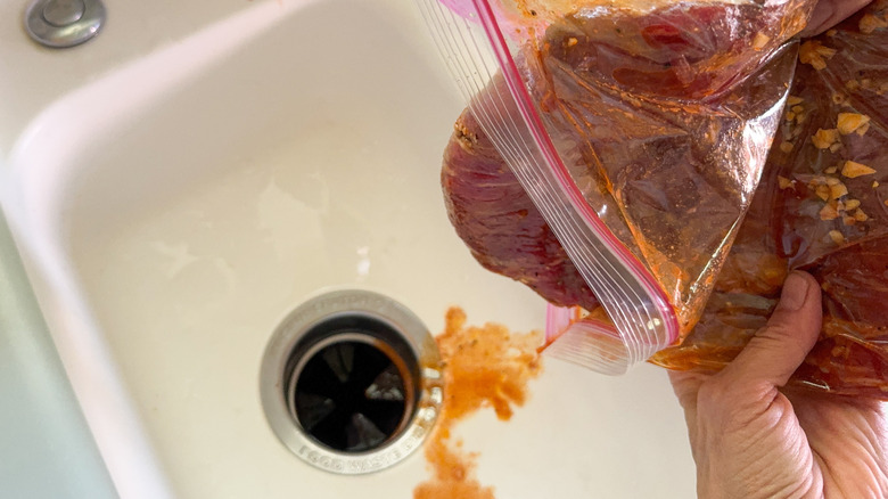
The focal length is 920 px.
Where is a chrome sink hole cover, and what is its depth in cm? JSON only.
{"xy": [351, 382], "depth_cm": 58.1}
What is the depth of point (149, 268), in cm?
54.5
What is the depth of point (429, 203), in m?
0.578
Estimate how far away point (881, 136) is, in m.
0.337
